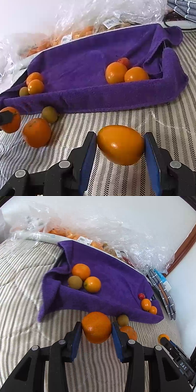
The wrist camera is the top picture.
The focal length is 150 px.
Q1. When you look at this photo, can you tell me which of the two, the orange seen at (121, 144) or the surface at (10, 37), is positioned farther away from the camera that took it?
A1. the surface at (10, 37)

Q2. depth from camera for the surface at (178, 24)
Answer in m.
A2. 0.277m

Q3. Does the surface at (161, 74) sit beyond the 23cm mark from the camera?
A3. no

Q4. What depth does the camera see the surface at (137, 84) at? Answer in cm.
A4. 15.4cm

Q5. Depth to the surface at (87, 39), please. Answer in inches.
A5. 13.8in

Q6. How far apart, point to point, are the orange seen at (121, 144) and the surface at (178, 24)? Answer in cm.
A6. 31.5cm

